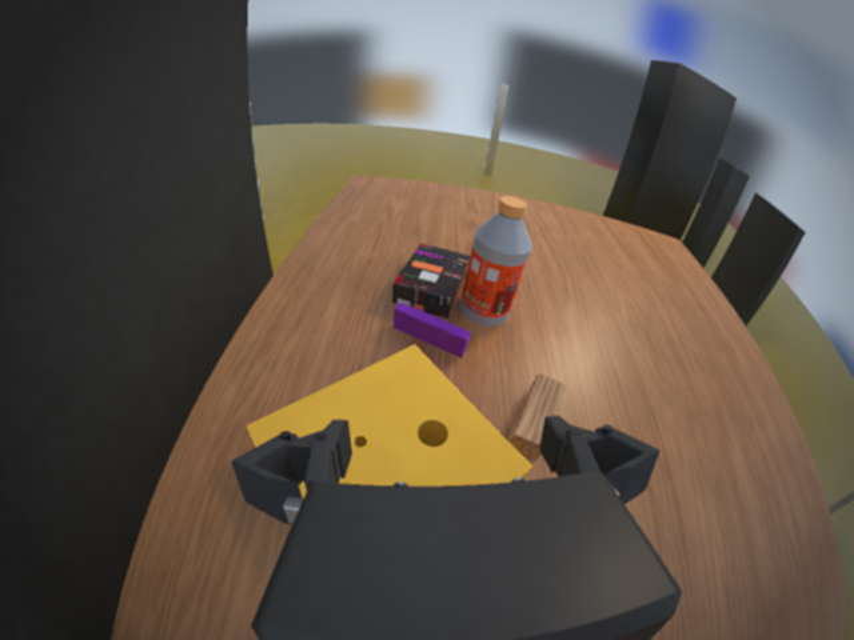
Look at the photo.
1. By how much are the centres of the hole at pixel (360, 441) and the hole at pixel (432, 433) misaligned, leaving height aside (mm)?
60
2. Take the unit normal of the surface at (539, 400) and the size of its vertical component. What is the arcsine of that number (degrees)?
90
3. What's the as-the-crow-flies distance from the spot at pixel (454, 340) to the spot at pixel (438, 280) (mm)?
97
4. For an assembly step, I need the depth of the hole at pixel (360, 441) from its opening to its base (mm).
15
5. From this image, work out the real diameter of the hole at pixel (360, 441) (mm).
11
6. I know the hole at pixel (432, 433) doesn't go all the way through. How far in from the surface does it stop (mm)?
38
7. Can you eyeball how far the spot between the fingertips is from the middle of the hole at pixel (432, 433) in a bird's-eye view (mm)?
64
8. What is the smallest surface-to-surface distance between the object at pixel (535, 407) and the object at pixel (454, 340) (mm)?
86
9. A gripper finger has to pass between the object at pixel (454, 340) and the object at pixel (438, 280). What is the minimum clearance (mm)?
29
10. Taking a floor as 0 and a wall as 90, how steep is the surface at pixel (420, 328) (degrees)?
89
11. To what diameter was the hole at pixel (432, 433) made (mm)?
26
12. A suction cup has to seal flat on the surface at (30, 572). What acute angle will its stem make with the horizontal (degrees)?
0
